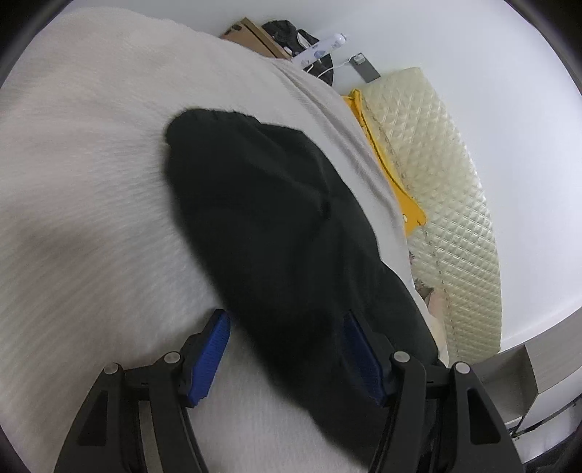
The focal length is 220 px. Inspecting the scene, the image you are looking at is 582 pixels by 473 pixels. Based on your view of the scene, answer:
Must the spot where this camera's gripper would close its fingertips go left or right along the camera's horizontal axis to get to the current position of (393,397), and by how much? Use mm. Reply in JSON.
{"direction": "right", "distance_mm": 37}

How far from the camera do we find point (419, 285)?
3.196 feet

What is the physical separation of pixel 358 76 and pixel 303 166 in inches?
42.91

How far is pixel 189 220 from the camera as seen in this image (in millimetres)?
113

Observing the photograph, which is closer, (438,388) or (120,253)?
(438,388)

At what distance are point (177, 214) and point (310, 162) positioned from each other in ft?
0.304

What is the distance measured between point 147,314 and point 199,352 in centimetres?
3.0

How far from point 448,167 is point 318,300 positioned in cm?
99.3

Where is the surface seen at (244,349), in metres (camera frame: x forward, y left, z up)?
(0.116, 0.024, -0.054)

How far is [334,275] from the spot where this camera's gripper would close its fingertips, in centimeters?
3.5

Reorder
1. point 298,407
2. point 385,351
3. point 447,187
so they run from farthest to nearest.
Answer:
1. point 447,187
2. point 298,407
3. point 385,351

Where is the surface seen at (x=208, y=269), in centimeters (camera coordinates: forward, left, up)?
(11.6, 4.3, -0.9)

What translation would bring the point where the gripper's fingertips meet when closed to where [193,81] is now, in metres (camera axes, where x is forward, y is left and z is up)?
(0.026, 0.093, 0.204)

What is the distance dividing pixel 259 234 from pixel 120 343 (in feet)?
0.285

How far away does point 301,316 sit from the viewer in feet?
0.391

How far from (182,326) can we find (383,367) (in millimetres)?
90

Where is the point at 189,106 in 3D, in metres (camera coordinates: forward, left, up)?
(0.145, 0.083, 0.124)

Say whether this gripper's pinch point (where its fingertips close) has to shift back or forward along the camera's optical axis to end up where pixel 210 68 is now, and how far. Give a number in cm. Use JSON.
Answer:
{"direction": "forward", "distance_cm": 5.7}

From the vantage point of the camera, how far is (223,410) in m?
0.092

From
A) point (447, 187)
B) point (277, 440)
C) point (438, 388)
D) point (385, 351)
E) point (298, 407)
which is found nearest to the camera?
point (438, 388)

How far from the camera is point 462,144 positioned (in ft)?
2.178

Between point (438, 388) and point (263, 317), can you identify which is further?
point (263, 317)

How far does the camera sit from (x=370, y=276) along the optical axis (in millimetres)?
153

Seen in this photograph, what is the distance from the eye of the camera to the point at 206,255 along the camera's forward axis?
0.114 meters

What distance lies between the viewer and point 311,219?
0.132 meters

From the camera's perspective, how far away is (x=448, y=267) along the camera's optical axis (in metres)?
0.889
